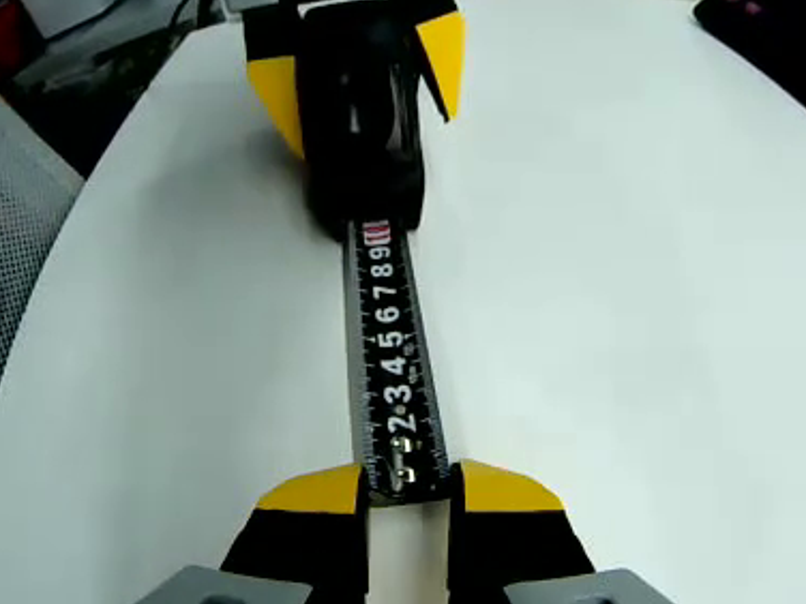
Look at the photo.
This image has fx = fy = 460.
gripper aperture needed for the tape measure, in inches? Round it. Format: JSON -> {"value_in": 1}
